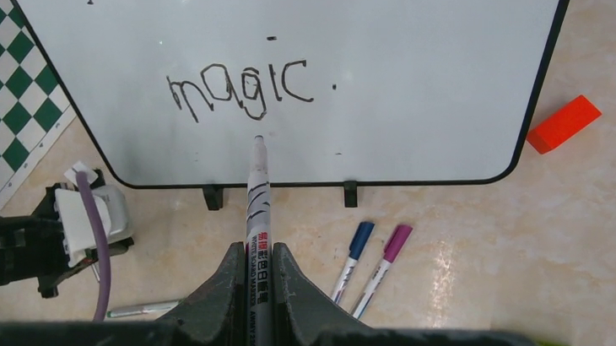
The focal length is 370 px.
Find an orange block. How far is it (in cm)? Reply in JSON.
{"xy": [574, 116], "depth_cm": 32.6}
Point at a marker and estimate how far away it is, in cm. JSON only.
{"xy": [397, 238], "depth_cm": 37.0}
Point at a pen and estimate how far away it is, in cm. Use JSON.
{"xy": [139, 310], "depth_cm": 43.6}
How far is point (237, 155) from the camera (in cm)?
37.3
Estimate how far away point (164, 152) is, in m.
0.389
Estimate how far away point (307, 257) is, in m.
0.400
